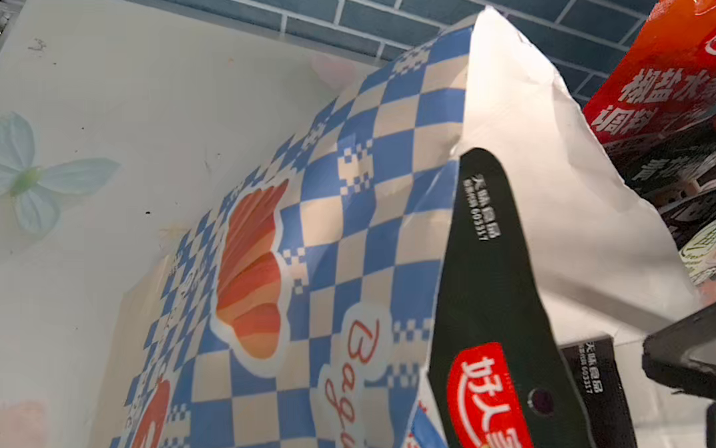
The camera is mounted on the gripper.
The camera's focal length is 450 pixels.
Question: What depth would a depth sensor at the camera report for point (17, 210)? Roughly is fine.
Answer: 38 centimeters.

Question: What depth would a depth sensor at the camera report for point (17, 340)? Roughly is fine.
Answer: 34 centimeters.

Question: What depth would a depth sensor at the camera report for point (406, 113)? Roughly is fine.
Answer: 13 centimeters.

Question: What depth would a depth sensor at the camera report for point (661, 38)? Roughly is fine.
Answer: 32 centimeters.

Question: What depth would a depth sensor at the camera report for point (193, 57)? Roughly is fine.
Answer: 49 centimeters.

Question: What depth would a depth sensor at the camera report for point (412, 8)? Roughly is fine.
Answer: 52 centimeters.

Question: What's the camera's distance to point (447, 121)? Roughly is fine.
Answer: 12 centimeters.

